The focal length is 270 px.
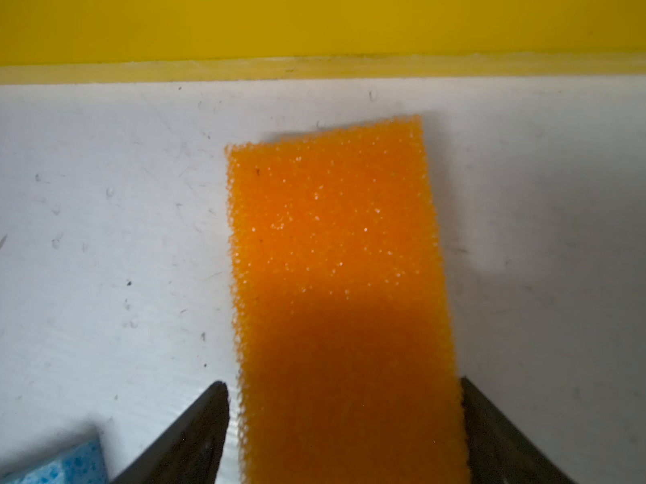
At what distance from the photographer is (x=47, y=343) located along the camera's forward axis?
0.400ft

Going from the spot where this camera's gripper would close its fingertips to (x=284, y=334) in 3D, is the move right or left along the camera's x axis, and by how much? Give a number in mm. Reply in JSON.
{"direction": "left", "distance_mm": 18}

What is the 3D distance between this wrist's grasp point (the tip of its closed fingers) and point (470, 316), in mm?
54

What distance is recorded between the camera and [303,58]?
0.105 m

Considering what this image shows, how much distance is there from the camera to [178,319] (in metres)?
0.114

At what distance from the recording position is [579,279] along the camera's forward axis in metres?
0.091

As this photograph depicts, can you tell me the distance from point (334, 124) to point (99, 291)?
4.62 inches

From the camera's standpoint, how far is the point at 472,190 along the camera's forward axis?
101 mm

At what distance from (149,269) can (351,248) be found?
86 mm

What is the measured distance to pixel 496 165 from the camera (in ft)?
0.328

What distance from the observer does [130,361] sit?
115 millimetres

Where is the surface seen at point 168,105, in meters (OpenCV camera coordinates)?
(-0.067, -0.056, 0.124)

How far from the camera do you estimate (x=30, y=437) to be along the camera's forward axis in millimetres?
120

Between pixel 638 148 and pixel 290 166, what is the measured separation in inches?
5.01

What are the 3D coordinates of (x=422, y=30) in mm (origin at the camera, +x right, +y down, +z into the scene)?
(37, -74, 98)

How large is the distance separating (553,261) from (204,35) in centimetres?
15.7

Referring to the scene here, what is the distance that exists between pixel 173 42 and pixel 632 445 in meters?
0.214

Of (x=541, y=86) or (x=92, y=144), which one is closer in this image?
(x=541, y=86)

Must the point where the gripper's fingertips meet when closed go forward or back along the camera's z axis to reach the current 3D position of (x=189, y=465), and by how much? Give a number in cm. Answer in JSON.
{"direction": "back", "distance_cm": 1.9}

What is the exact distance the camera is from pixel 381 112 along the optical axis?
109mm

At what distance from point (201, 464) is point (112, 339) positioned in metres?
0.065

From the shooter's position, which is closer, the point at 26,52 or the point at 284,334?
the point at 284,334

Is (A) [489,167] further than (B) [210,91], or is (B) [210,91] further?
(B) [210,91]

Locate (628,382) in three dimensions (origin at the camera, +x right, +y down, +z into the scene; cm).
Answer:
(10.1, 4.4, 8.4)

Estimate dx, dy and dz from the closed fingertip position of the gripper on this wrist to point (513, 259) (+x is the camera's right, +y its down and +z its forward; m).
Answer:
(0.065, -0.043, 0.001)
